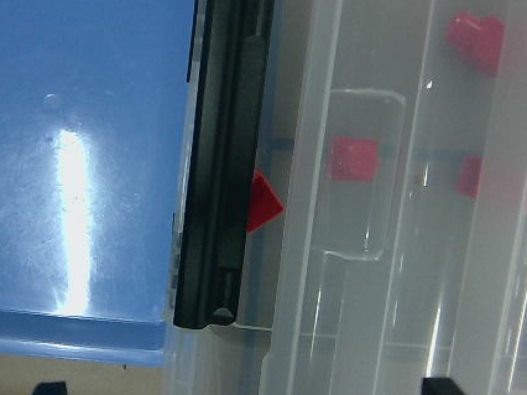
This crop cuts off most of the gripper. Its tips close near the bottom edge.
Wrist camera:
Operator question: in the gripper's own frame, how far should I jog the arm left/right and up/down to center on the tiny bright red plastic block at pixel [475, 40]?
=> 19.7 cm to the right / 13.6 cm up
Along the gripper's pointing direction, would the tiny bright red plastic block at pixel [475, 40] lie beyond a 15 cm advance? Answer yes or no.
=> yes
